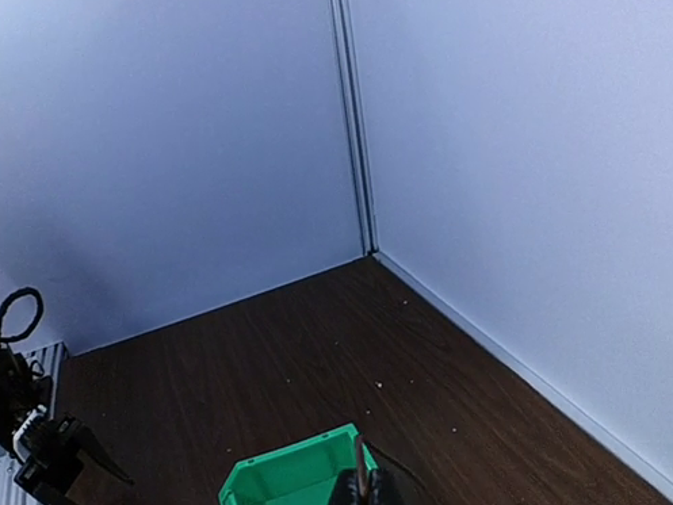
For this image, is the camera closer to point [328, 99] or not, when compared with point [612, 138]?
No

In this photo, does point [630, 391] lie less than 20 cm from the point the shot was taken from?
No

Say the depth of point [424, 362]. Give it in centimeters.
About 68.6 cm

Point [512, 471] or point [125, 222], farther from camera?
Point [125, 222]

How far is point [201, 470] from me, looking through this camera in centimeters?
About 55.1 cm

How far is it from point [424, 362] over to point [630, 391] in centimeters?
About 31.6 cm

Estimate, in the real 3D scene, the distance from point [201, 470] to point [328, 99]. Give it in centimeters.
About 71.2 cm

